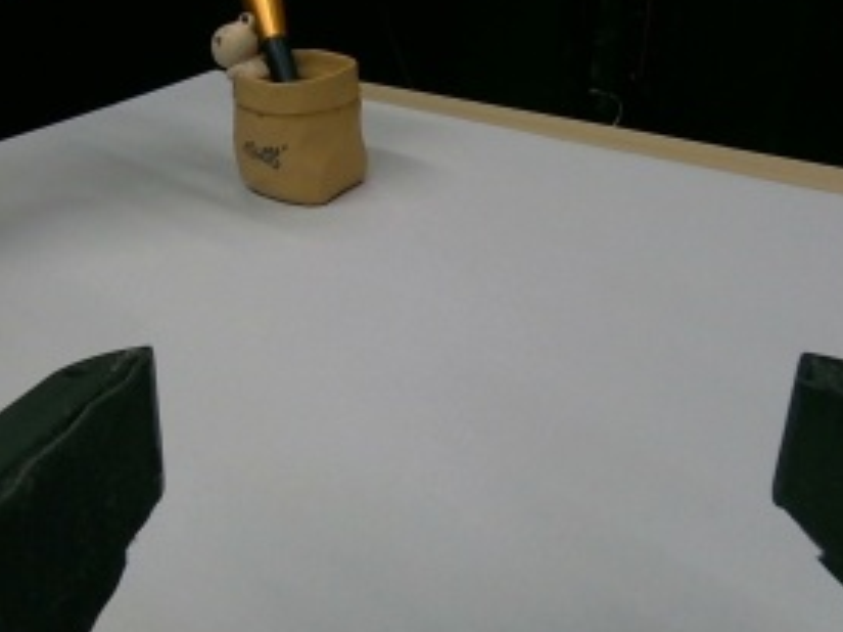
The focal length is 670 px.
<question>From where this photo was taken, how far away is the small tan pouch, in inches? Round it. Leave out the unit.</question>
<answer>15</answer>
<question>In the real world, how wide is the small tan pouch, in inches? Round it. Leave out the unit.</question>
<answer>3</answer>
